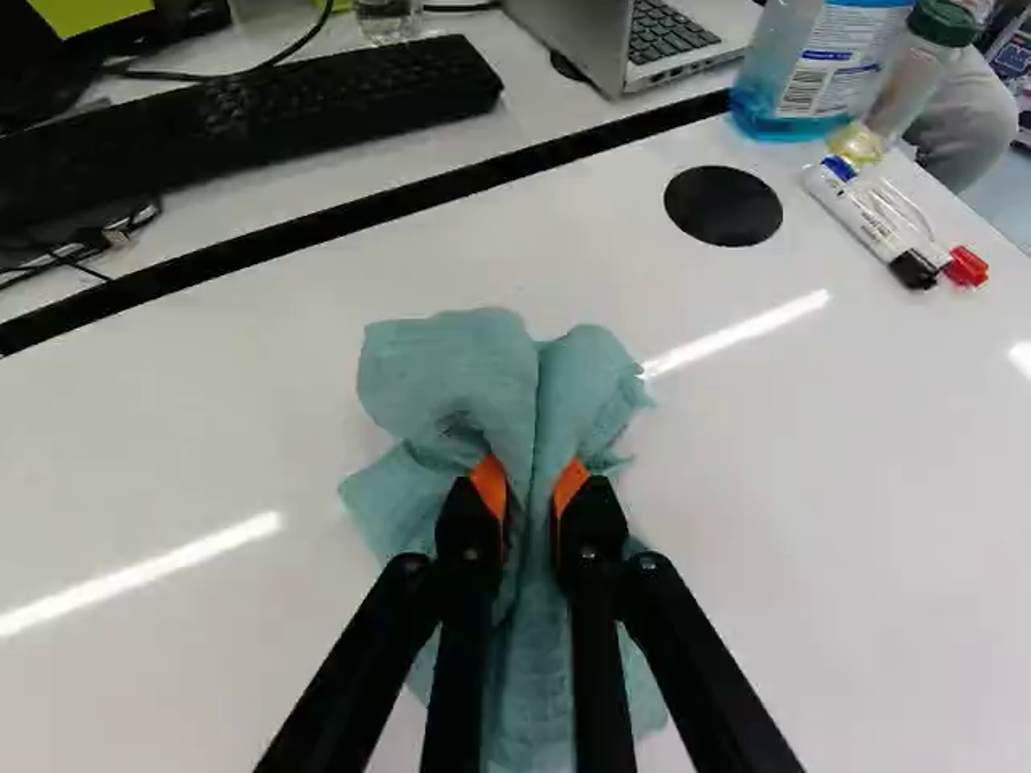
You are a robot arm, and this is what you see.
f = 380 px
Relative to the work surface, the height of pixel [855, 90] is 43 mm.
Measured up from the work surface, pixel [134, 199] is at 15 mm.
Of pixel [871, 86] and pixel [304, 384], pixel [871, 86] is higher.
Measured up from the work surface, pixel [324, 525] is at 0 mm.
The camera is 212 mm above the work surface.
